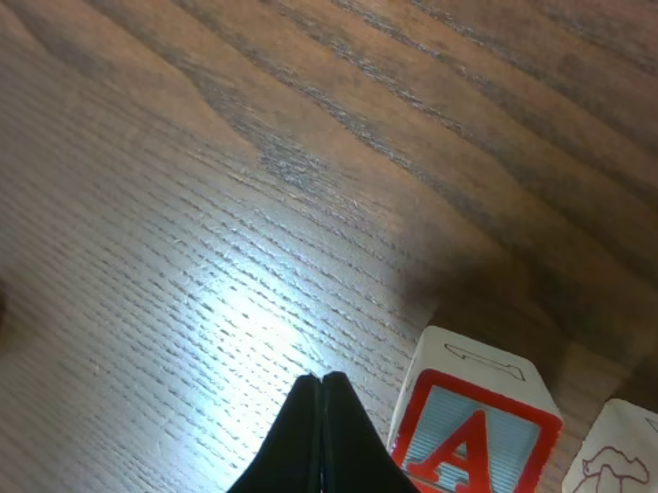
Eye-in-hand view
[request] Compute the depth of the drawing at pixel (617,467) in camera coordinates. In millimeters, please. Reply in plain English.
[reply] From where the picture was taken, the drawing at pixel (617,467) is about 99 mm away.
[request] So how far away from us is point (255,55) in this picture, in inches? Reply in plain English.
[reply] From the viewpoint of this photo, point (255,55) is 4.9 in away.
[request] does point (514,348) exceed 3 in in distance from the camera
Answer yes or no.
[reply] Yes.
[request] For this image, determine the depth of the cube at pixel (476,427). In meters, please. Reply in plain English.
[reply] The camera sees the cube at pixel (476,427) at a depth of 0.093 m.
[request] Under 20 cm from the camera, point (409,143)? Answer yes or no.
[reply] Yes.
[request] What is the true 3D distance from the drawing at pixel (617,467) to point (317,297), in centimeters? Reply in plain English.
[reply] The distance from the drawing at pixel (617,467) to point (317,297) is 8.1 cm.
